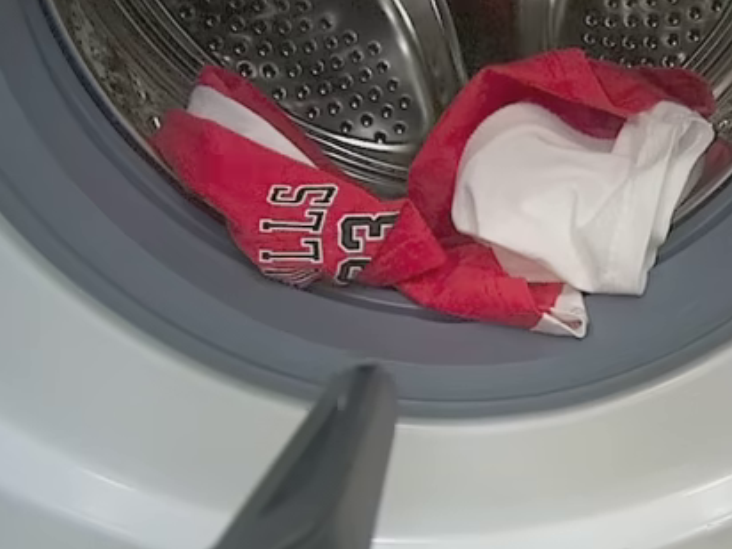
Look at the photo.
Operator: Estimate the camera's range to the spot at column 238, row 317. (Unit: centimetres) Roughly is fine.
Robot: 34 cm
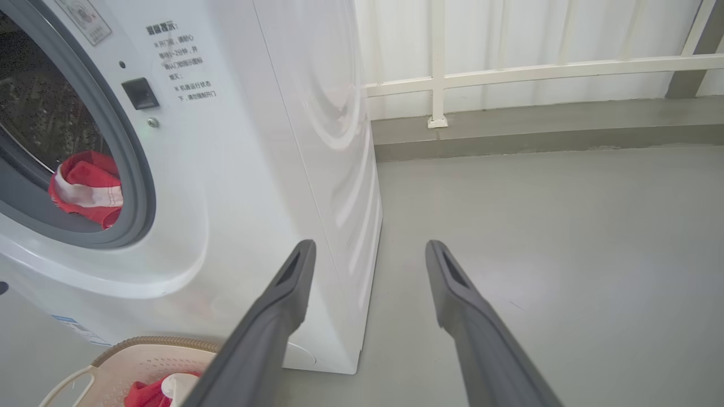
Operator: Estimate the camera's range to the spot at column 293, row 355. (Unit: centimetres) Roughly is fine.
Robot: 44 cm
